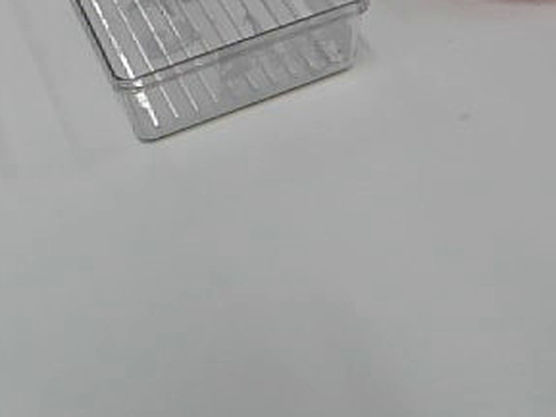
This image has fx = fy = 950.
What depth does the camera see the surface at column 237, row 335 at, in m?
0.407
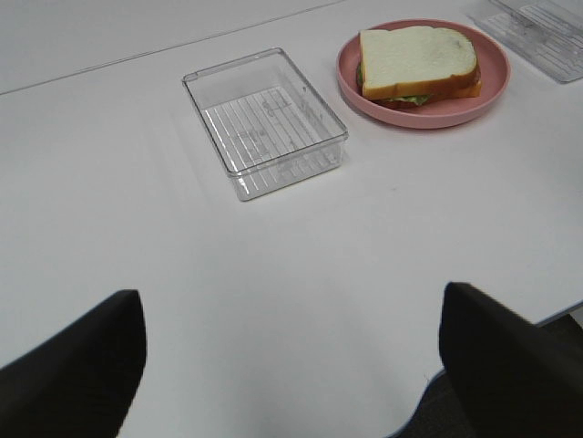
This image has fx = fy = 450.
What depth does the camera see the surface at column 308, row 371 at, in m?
0.356
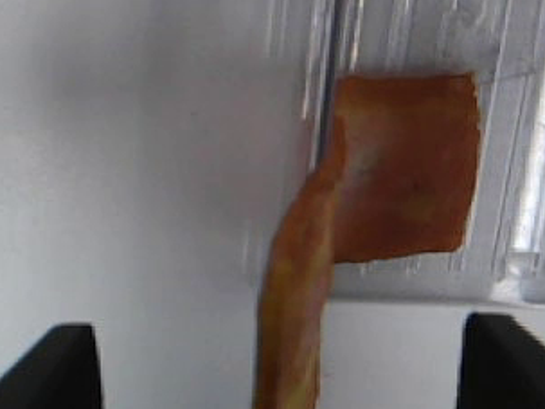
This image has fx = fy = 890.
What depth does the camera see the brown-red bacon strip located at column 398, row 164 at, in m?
0.200
